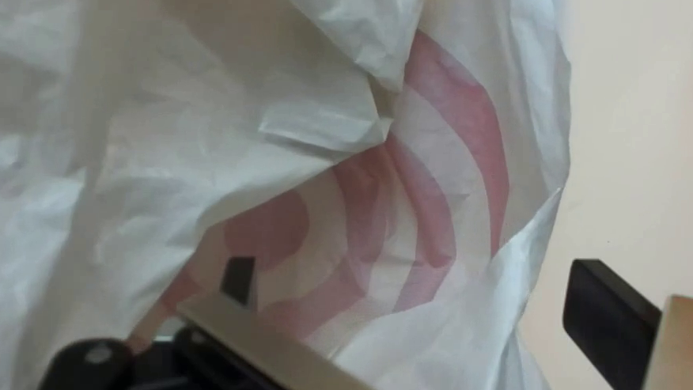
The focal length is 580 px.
From this vantage point, how far off is the spot at column 244, row 269?
(a) 14.4 centimeters
(b) 5.0 centimeters
(c) 8.5 centimeters
Answer: a
How far off is the spot at column 589, row 188 from whoever took this picture?
(a) 31.7 centimeters
(b) 65.5 centimeters
Answer: a
Does the spot at column 100, row 327 lie beyond 7 centimeters of the camera?
(a) Yes
(b) No
Answer: a
